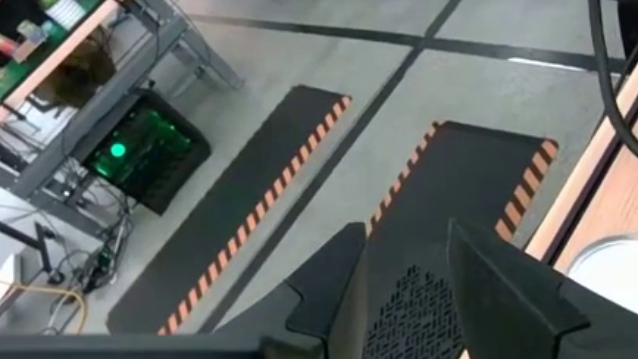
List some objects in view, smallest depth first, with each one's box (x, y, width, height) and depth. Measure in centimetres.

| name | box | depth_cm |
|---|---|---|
| black floor mat | [107, 85, 243, 249] | 210.2 |
| black computer tower | [72, 90, 140, 125] | 245.9 |

